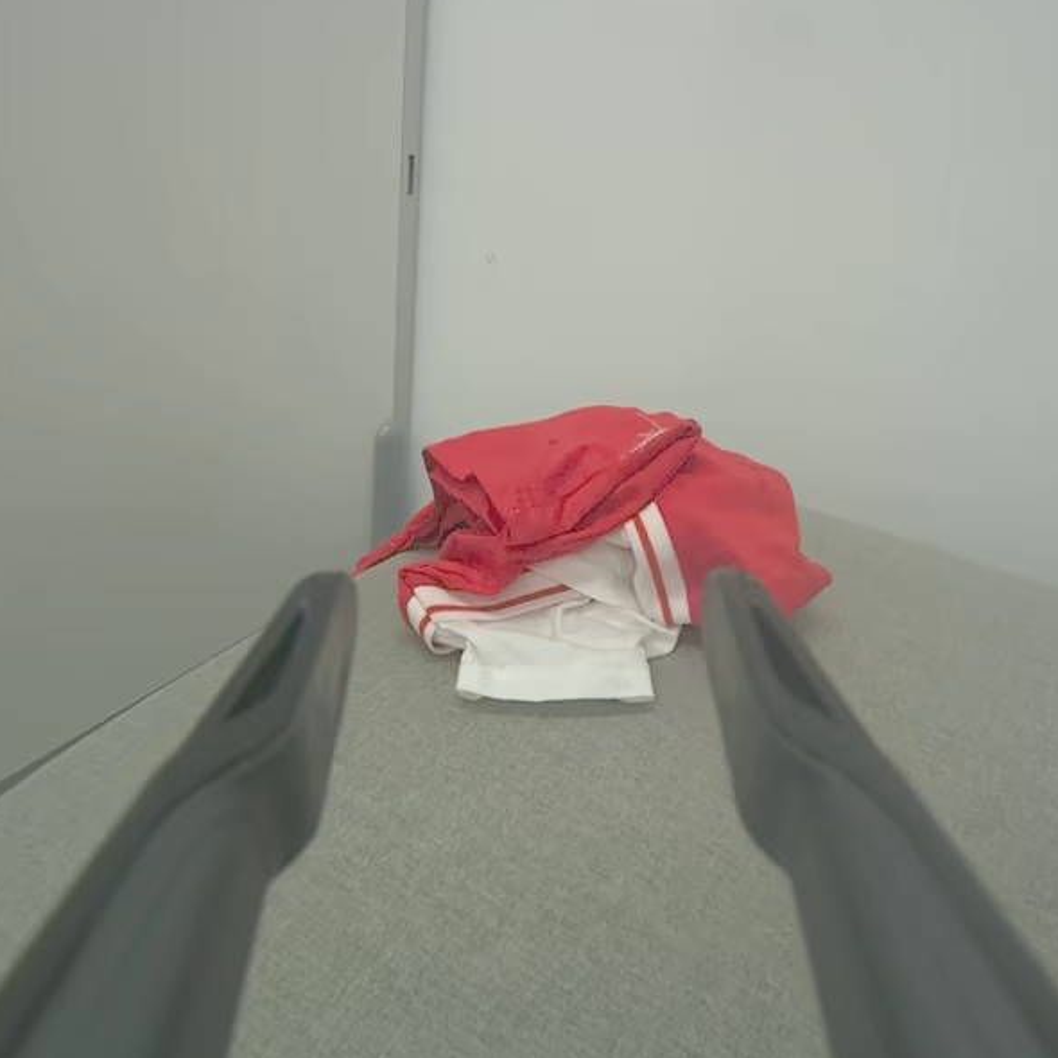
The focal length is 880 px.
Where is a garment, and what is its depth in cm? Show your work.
Position in the image: (590, 508)
Opposite edges: (423, 642), (737, 454)
Apparent span = sqrt((737 - 423)^2 + (642 - 454)^2) = 366 px
Physical span ≈ 16.8 cm
Depth = focal length * physical span / apparent span = 880 * 16.8 / 366 = 40.4 cm
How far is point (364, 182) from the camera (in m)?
0.824
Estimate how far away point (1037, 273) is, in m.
0.629
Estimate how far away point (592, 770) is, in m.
0.328
